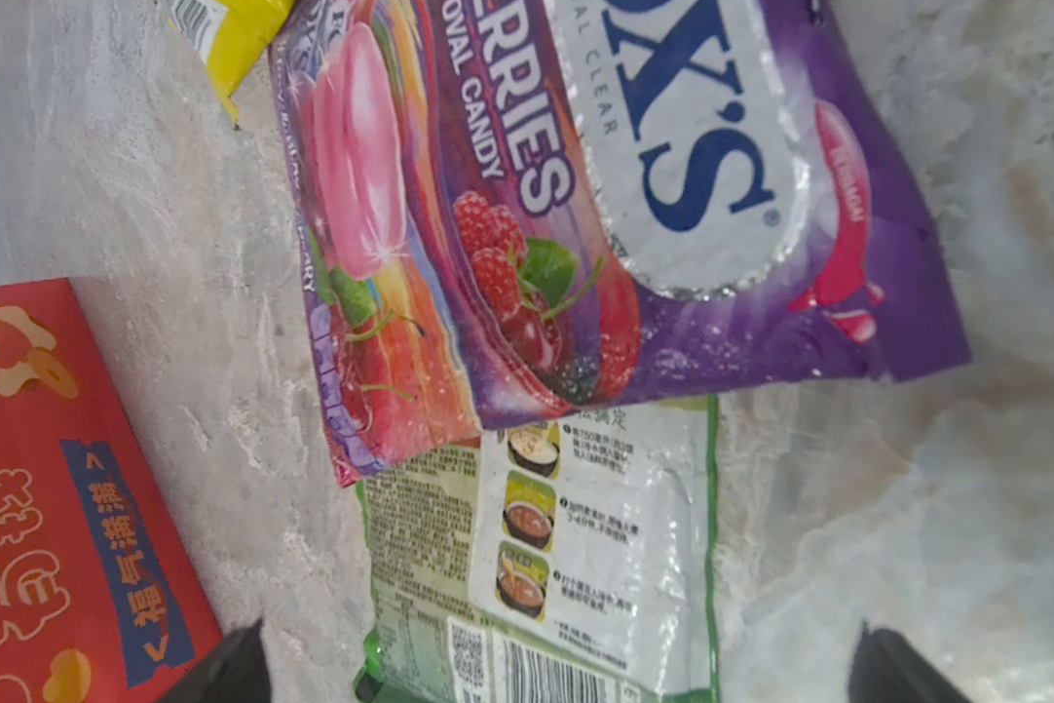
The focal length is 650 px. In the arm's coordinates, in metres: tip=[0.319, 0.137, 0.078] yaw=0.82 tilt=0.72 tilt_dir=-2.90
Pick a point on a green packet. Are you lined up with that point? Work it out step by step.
Green packet: at (545, 627)
Going straight down, the gripper lands at: (721, 511)
Gap right in the image ≈ -0.043 m
Gap up in the image ≈ -0.036 m
Image right, in the arm's axes = (cos(yaw), sin(yaw)) = (cos(0.82), sin(0.82)) = (0.682, 0.731)
Image up, in the arm's axes = (-sin(yaw), cos(yaw)) = (-0.731, 0.682)
Move = gap right × image right + gap up × image up = -0.043 × (0.682, 0.731) + (-0.036) × (-0.731, 0.682) = (-0.003, -0.056) m
New position = tip + move = (0.319, 0.137) + (-0.003, -0.056) = (0.316, 0.081) m
Length of the move = √((-0.003)² + (-0.056)²) = 0.056 m
Lined up (within 0.02 m)? 0.056 ≥ 0.02, so no
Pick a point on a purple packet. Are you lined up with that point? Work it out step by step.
Purple packet: at (609, 201)
Going straight down, the gripper lands at: (721, 511)
Gap right in the image ≈ -0.008 m
Gap up in the image ≈ 0.063 m
Image right, in the arm's axes = (cos(yaw), sin(yaw)) = (cos(0.82), sin(0.82)) = (0.682, 0.731)
Image up, in the arm's axes = (-sin(yaw), cos(yaw)) = (-0.731, 0.682)
Move = gap right × image right + gap up × image up = -0.008 × (0.682, 0.731) + 0.063 × (-0.731, 0.682) = (-0.052, 0.037) m
New position = tip + move = (0.319, 0.137) + (-0.052, 0.037) = (0.267, 0.174) m
Length of the move = √((-0.052)² + 0.037²) = 0.064 m
Lined up (within 0.02 m)? 0.064 ≥ 0.02, so no
